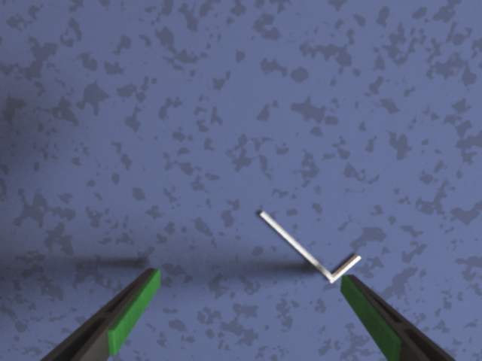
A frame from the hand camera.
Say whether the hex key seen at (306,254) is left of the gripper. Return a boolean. False
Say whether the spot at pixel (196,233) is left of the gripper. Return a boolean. True
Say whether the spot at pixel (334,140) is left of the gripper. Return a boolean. False
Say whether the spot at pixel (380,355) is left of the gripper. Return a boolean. False
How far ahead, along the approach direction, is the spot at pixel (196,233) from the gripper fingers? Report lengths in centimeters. 1.1 centimeters
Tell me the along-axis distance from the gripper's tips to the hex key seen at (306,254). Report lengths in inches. 0.4 inches
